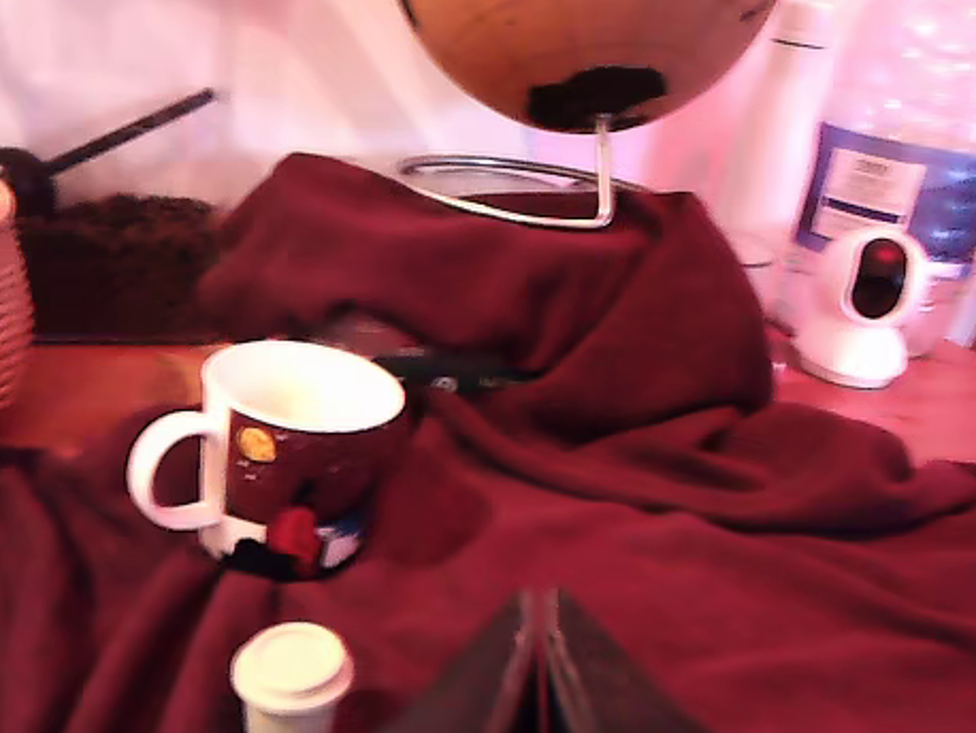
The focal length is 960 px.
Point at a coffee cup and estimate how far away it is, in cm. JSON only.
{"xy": [301, 431], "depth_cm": 37.0}
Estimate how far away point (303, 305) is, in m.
0.480
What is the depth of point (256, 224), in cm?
52.7
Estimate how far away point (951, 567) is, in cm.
48.7
